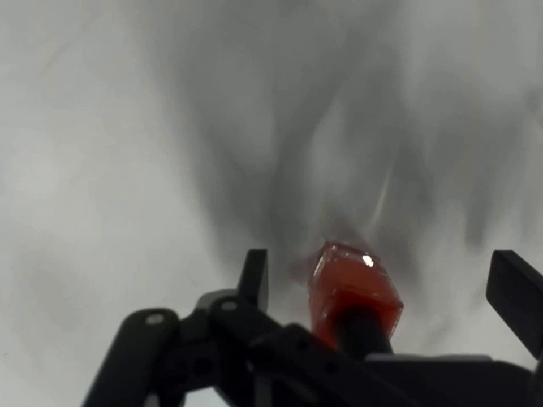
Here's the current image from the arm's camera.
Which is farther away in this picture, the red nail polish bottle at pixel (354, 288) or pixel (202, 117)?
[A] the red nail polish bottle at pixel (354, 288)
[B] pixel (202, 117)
[B] pixel (202, 117)
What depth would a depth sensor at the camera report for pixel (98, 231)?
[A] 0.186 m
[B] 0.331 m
[A] 0.186 m
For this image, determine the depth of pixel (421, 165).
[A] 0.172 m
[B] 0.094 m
[A] 0.172 m
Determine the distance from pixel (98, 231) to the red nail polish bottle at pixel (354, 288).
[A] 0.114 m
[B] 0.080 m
[A] 0.114 m
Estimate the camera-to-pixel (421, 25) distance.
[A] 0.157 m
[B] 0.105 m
[A] 0.157 m
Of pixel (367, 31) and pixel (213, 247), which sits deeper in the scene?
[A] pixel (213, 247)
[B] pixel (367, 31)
[A] pixel (213, 247)
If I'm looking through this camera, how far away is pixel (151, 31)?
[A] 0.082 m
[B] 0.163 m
[B] 0.163 m
